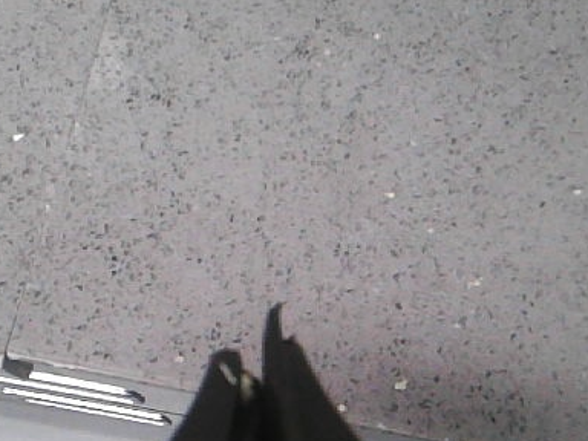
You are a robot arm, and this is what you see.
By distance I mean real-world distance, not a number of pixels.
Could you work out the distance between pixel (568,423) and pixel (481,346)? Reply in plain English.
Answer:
The segment joining pixel (568,423) and pixel (481,346) has a length of 3.8 cm.
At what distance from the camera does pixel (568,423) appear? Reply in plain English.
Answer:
Pixel (568,423) lies at roughly 27.4 cm from the camera.
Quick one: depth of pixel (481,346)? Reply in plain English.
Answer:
The distance from the camera to pixel (481,346) is 28.0 cm.
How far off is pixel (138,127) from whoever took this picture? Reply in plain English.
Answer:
In camera coordinates, pixel (138,127) has a depth of 29.8 cm.
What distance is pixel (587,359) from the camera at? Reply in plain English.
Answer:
Pixel (587,359) has a depth from the camera of 28.1 cm.
